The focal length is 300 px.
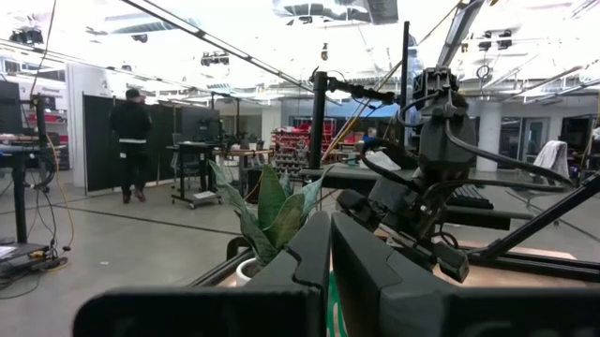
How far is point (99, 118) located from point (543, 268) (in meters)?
4.815

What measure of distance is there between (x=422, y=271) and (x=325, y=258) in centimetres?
2.1

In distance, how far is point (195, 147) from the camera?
3.890m

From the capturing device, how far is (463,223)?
0.901 metres

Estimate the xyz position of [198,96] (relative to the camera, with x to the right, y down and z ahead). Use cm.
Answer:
(-176.8, -126.1, 512.4)

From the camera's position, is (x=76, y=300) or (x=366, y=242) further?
(x=76, y=300)

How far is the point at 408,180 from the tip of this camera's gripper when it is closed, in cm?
31.2

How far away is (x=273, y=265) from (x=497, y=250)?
30.14 inches

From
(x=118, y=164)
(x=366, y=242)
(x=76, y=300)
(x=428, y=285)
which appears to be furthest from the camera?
(x=118, y=164)

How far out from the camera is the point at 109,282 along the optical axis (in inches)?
79.49

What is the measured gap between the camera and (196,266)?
228.1 cm

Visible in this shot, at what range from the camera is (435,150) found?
1.185ft

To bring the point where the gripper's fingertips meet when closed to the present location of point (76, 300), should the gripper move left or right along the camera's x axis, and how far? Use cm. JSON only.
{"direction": "left", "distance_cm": 138.2}

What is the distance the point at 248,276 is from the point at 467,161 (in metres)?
0.353

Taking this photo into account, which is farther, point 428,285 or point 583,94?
point 583,94

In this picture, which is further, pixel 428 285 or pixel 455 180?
pixel 455 180

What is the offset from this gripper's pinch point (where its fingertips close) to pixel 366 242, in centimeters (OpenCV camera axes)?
(0.6, 0.0, -3.1)

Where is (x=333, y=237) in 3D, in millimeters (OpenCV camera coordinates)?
(9, 19, 89)

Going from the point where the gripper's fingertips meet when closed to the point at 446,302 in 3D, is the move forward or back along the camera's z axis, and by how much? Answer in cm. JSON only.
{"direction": "back", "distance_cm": 7.4}

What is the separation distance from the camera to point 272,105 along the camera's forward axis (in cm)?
505.4

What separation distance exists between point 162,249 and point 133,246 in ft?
0.945

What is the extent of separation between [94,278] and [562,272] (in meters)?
2.509

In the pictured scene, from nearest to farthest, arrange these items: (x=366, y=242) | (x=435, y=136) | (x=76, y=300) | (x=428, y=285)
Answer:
(x=428, y=285) → (x=366, y=242) → (x=435, y=136) → (x=76, y=300)

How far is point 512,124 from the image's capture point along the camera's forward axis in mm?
4596

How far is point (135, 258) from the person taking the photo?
7.793ft

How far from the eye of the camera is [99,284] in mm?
2004

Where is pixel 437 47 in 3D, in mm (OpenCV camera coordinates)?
(1799, -1660, 4029)
